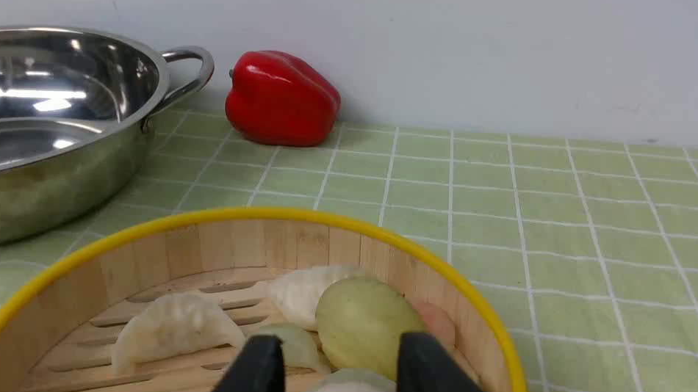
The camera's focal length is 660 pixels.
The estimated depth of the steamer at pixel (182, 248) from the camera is 14.3 inches.
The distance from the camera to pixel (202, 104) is 24.5 inches.
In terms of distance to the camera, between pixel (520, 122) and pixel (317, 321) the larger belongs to pixel (520, 122).
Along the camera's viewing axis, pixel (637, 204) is 19.5 inches out.
